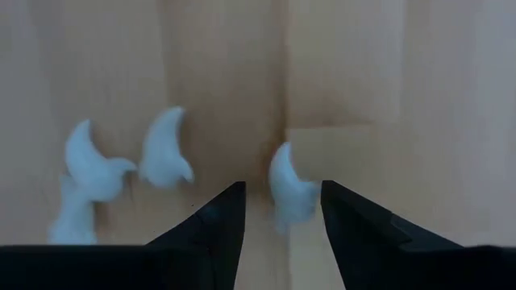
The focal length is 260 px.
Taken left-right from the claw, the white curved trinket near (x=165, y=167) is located 0.047 metres left.
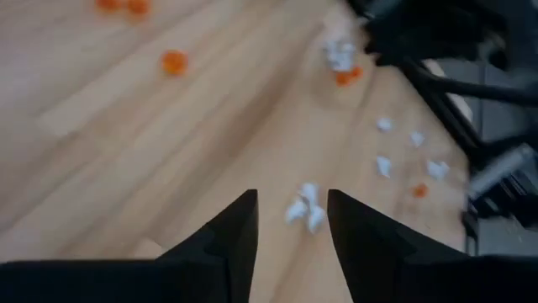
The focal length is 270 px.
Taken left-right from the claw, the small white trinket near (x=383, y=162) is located 0.174 metres right.
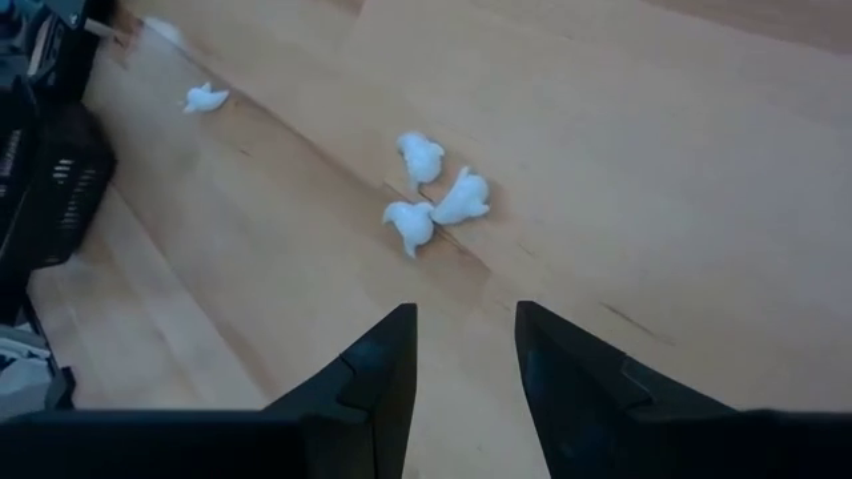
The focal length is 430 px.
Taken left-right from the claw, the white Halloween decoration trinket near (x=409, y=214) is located 0.019 metres left.
